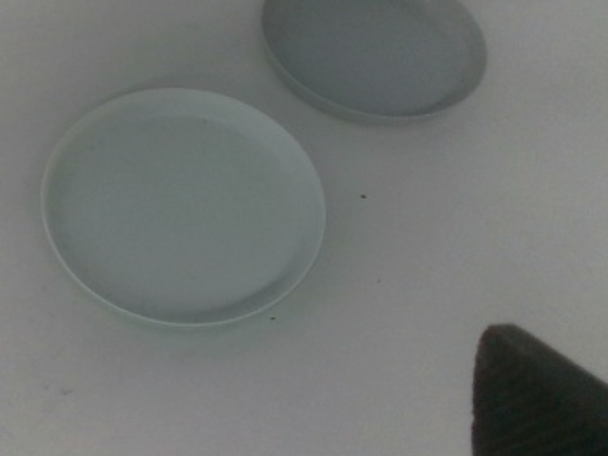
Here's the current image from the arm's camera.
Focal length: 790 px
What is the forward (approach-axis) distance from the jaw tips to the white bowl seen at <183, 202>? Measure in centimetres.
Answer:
39.6
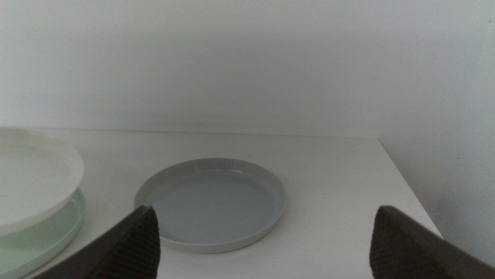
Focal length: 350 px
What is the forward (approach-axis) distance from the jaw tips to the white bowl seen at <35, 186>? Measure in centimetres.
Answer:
30.3
